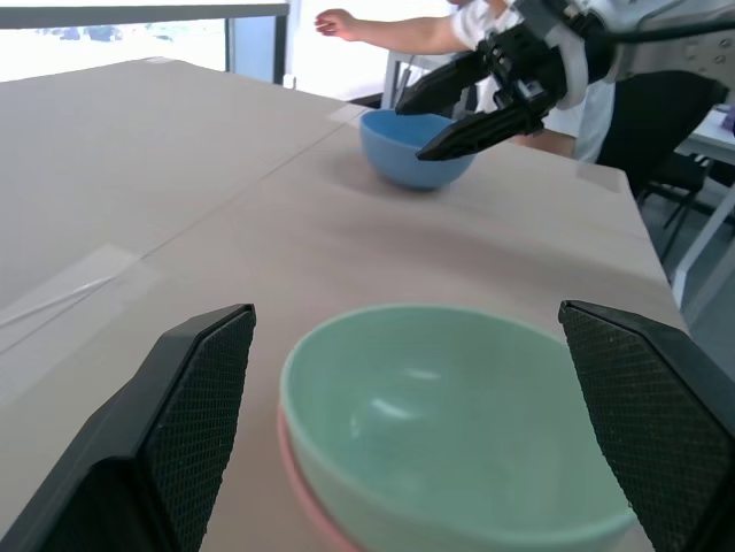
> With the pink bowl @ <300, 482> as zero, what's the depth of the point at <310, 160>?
~0.345 m
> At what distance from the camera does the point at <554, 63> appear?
~0.286 m
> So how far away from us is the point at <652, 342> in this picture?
~0.071 m
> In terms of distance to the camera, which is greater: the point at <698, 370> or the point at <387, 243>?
The point at <387, 243>
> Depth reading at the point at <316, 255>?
~0.354 m
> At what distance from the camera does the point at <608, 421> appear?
~0.085 m
